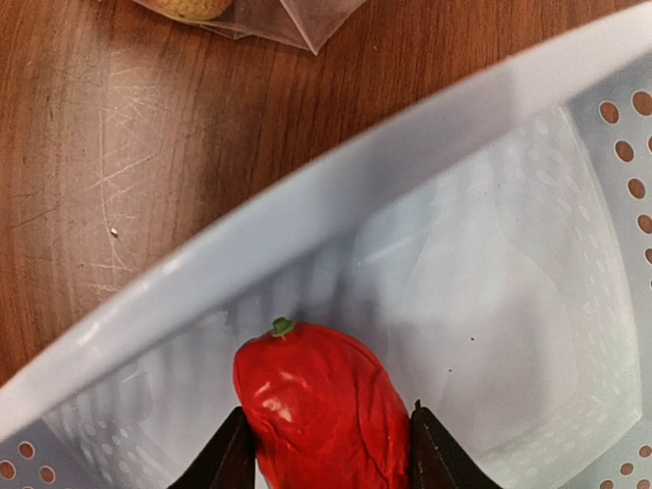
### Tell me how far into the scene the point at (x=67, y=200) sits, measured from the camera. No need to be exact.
The image puts the point at (x=67, y=200) at a depth of 10 cm.

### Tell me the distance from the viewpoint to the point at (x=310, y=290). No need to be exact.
The distance from the camera to the point at (x=310, y=290) is 11 cm.

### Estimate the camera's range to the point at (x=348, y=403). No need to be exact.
Looking through the camera, the point at (x=348, y=403) is about 8 cm away.

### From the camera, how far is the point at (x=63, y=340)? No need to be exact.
The point at (x=63, y=340) is at a depth of 11 cm.

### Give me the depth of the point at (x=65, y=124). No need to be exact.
The distance between the lens and the point at (x=65, y=124) is 10 cm.

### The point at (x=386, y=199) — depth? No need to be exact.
The image puts the point at (x=386, y=199) at a depth of 11 cm.

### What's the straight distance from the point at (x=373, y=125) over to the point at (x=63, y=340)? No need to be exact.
In the real scene, the point at (x=373, y=125) and the point at (x=63, y=340) are separated by 14 cm, point to point.

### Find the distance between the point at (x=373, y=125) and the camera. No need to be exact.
From the lens, the point at (x=373, y=125) is about 11 cm away.

